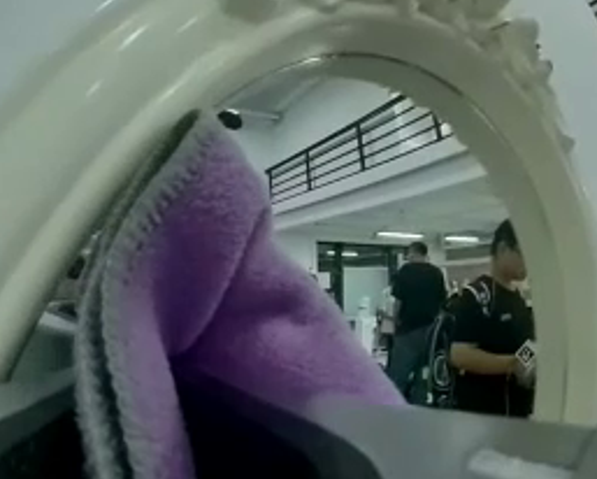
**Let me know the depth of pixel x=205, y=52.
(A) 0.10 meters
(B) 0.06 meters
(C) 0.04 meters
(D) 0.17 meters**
(A) 0.10 meters

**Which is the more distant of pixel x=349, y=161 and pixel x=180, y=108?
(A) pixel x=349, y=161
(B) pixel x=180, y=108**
(A) pixel x=349, y=161

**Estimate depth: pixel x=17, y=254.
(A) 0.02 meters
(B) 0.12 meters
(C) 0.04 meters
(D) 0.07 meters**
(D) 0.07 meters

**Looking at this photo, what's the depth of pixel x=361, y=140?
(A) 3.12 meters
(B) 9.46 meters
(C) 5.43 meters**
(C) 5.43 meters

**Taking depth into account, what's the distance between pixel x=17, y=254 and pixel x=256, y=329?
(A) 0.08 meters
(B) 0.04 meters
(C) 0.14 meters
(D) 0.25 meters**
(A) 0.08 meters

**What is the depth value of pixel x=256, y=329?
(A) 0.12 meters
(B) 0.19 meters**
(A) 0.12 meters

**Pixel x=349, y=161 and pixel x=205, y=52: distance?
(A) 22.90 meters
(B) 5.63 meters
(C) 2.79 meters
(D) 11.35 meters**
(B) 5.63 meters

